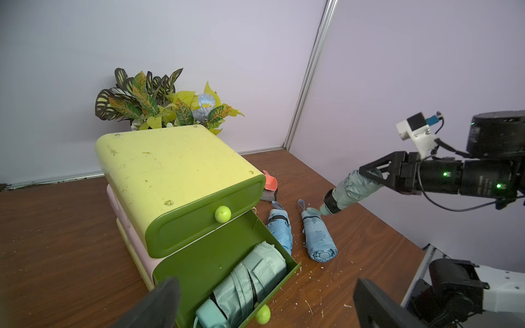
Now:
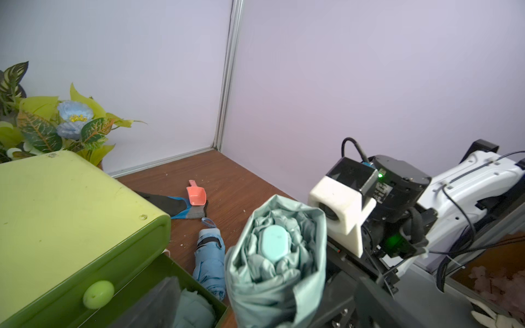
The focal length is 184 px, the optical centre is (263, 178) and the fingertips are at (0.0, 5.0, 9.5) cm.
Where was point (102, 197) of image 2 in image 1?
[225, 154]
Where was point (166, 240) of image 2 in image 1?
[258, 198]
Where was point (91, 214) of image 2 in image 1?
[221, 163]
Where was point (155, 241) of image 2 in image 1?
[253, 193]
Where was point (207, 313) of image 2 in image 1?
[281, 263]
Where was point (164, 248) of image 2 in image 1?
[256, 203]
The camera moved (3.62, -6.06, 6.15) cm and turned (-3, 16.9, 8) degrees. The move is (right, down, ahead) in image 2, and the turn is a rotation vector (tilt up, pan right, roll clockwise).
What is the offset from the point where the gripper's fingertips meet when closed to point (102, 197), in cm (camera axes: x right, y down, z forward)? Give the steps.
Same point in image 1: (225, 154)
Lens distortion: small
Without the rotation = (225, 154) rotated by (3, -16.9, -8) degrees = (158, 151)
Disparity in x = 158 − 102 = 56 px
Pixels from centre = 158 − 263 = -105 px
Depth = (focal length × move right − pixels from centre × move ahead) / disparity = (184 × 3.62 − (-105) × 6.15) / 56 = (666.08 − (-645.75)) / 56 = 1311.83 / 56 = 23.4 cm
Right of the camera ≈ -20.5 cm
Down from the camera ≈ 2.2 cm
From the fingertips = (right, down, depth) − fingertips = (-20.5, 2.2, 23.4) − (0.0, 5.0, 9.5) = (-20.5, -2.8, 13.9) cm
Between the fingers? no
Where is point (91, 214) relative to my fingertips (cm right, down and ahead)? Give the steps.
Same point in image 1: (221, 163)
Lens distortion: small
Without the rotation = (221, 163) rotated by (3, -16.9, -8) degrees = (155, 162)
Disparity in x = 155 − 91 = 64 px
Pixels from centre = 155 − 263 = -108 px
Depth = (focal length × move right − pixels from centre × move ahead) / disparity = (184 × 3.62 − (-108) × 6.15) / 64 = (666.08 − (-664.2)) / 64 = 1330.28 / 64 = 20.8 cm
Right of the camera ≈ -19.4 cm
Down from the camera ≈ 3.7 cm
From the fingertips = (right, down, depth) − fingertips = (-19.4, 3.7, 20.8) − (0.0, 5.0, 9.5) = (-19.4, -1.3, 11.3) cm
Between the fingers? no
